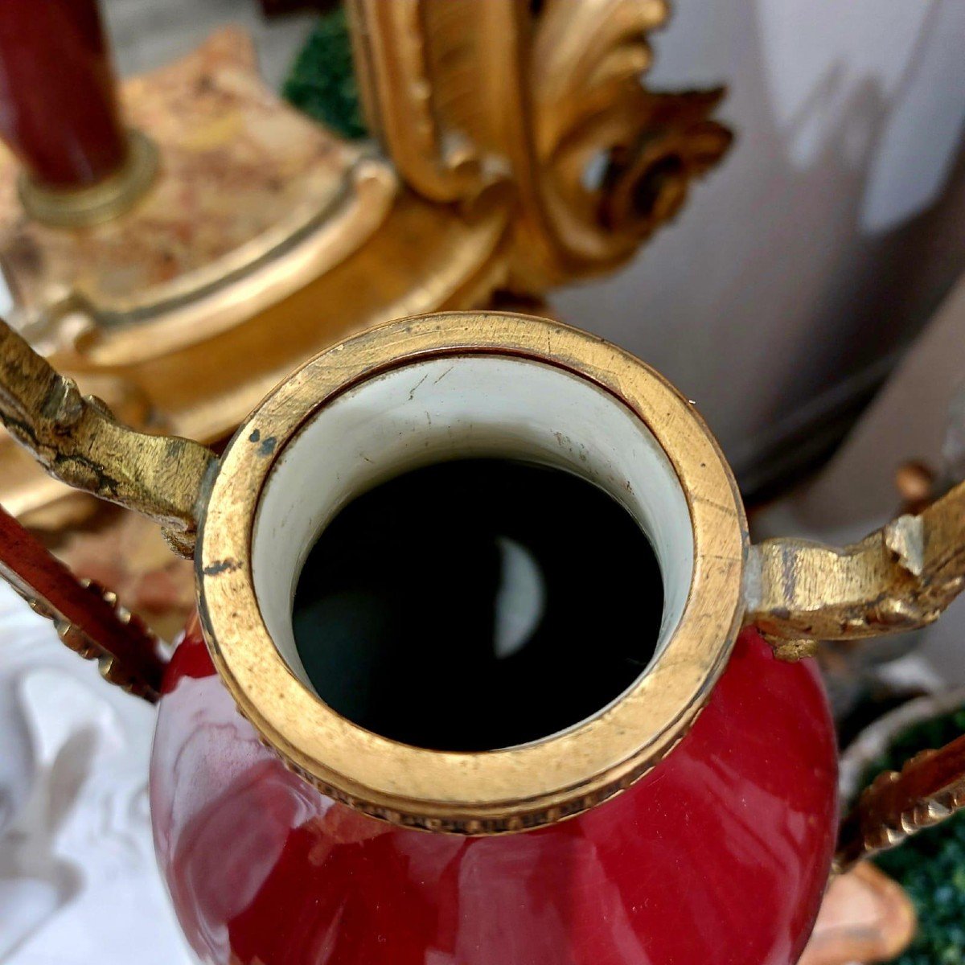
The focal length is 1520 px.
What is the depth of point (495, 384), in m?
0.354
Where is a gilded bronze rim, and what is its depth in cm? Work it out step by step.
Location: (489, 772)
Edges: (203, 629), (740, 571)
Span in pixels = sqrt((740 - 203)^2 + (629 - 571)^2) = 540 px
True span: about 11.0 cm
Distance = focal length * true span / span in pixels = 1520 * 11.0 / 540 = 31.0 cm
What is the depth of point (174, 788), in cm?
36.9
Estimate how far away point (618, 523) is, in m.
0.370
